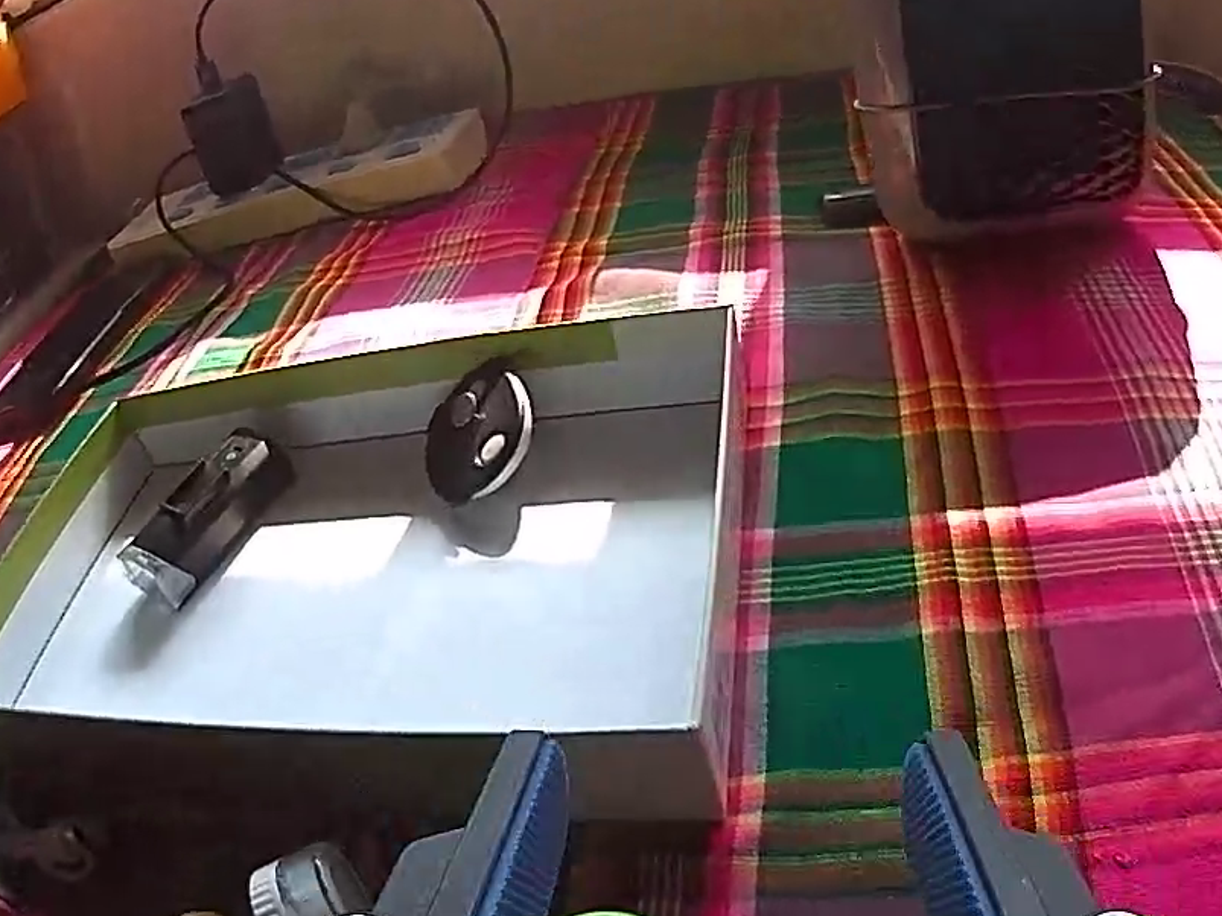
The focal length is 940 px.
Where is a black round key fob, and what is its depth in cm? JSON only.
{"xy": [477, 448], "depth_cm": 27.1}
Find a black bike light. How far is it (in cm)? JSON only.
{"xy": [200, 516], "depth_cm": 26.9}
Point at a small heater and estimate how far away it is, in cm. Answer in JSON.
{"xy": [999, 75], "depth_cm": 29.8}
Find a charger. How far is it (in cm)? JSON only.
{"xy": [233, 134], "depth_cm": 47.9}
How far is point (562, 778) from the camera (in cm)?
11.5
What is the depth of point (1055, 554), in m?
0.232
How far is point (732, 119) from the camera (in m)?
0.500
